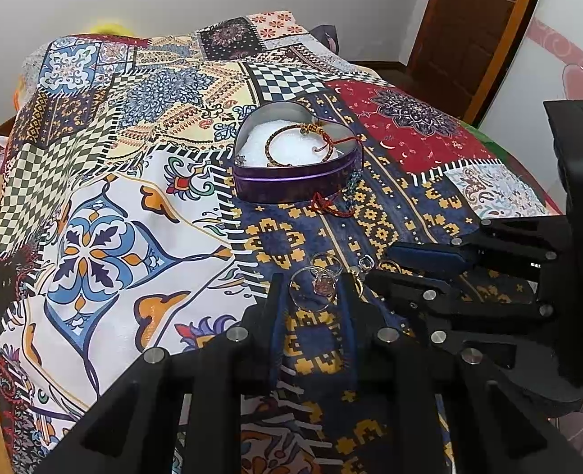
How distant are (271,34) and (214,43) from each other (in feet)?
0.483

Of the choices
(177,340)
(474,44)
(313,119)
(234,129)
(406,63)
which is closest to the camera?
(177,340)

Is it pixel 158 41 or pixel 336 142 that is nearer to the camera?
pixel 336 142

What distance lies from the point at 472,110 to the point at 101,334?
134.6 cm

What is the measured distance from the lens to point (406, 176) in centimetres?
21.9

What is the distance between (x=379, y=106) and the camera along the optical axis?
28.5 centimetres

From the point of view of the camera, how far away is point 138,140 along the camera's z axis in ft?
0.735

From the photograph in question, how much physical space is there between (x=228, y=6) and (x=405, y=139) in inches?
51.77

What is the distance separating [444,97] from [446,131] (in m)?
1.689

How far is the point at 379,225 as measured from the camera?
19.3 centimetres

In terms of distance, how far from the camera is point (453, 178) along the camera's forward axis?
0.213 metres

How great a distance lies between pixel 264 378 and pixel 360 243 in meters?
0.131

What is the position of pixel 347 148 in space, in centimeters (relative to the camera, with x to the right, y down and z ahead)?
(4.2, -6.8, 20.1)

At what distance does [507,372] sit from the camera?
0.223 ft

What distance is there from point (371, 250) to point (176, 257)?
127 millimetres

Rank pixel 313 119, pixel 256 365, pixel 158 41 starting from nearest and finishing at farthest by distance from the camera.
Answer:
1. pixel 256 365
2. pixel 313 119
3. pixel 158 41

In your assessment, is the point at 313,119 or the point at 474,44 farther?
the point at 474,44

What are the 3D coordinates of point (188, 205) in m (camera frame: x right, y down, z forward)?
(-0.076, -0.022, 0.193)

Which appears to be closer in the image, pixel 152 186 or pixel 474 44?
pixel 152 186

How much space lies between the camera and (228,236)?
18.3 cm

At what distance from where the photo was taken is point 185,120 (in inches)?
9.46

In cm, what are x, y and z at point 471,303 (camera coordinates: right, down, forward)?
(8.3, 3.3, 10.8)

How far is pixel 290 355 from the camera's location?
0.128 meters
